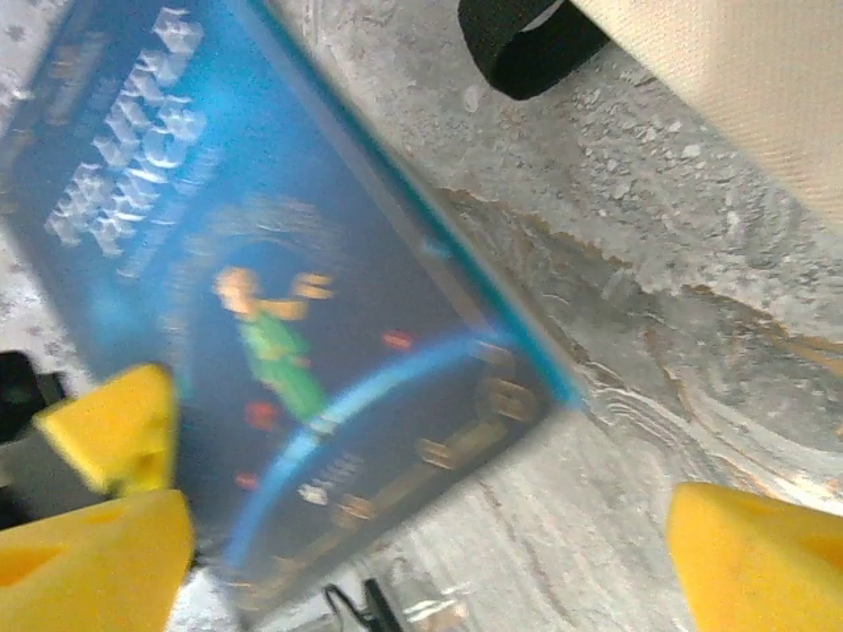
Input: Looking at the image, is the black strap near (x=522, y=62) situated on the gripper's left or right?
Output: right
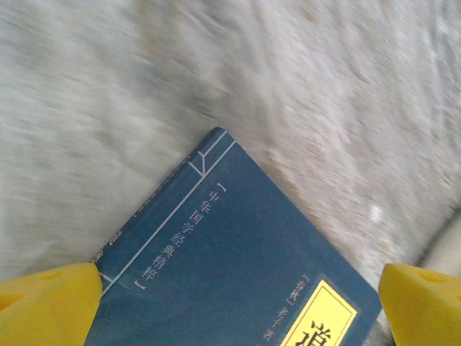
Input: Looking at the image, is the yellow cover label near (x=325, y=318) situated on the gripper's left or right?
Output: right
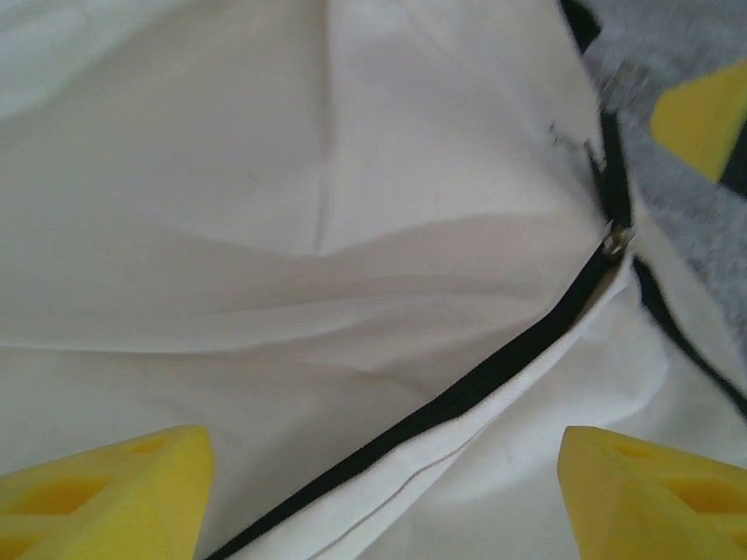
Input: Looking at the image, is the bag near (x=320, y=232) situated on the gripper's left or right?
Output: left
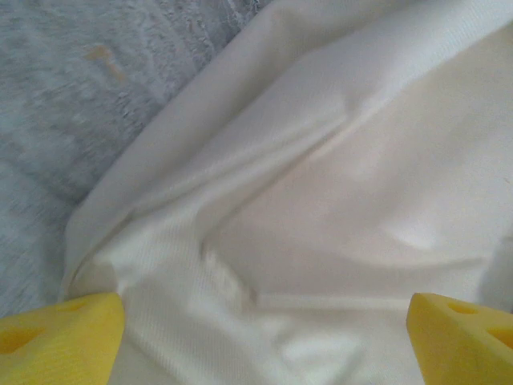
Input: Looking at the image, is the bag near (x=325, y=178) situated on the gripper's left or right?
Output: right
